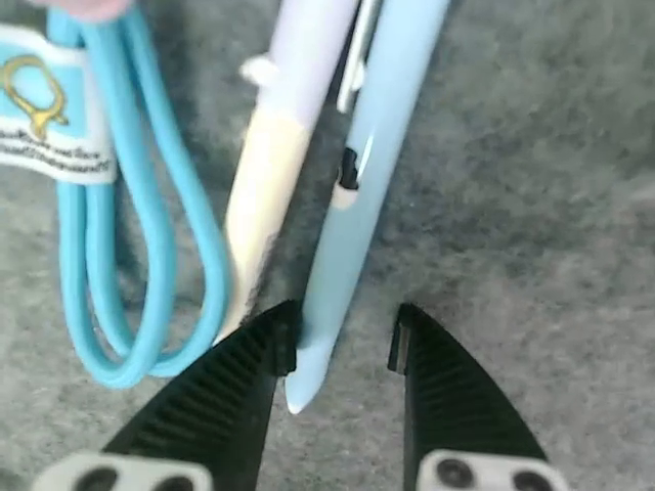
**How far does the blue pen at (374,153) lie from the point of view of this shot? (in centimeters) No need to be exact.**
I'd estimate 10 centimeters.

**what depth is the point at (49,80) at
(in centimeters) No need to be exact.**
Around 10 centimeters.

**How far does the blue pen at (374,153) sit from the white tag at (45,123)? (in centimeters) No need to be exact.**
I'd say 7 centimeters.

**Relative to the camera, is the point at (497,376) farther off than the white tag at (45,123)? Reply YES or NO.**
YES.

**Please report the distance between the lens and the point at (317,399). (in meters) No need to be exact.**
The depth is 0.14 meters.

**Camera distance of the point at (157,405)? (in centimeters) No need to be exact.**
Maybe 9 centimeters.

